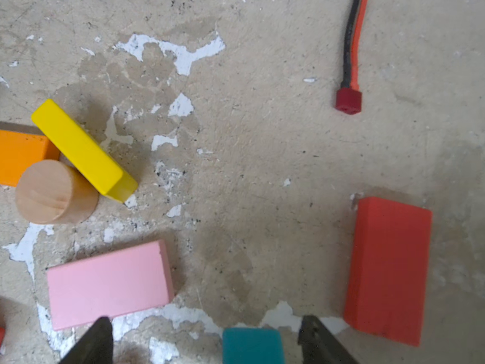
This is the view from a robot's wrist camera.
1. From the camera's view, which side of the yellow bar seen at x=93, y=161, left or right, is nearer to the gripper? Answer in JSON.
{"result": "right"}
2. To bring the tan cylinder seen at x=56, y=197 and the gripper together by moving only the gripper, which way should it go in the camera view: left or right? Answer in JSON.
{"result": "left"}
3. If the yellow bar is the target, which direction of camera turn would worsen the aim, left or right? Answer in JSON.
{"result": "right"}
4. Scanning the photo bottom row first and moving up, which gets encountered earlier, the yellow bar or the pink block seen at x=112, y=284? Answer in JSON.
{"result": "the pink block"}
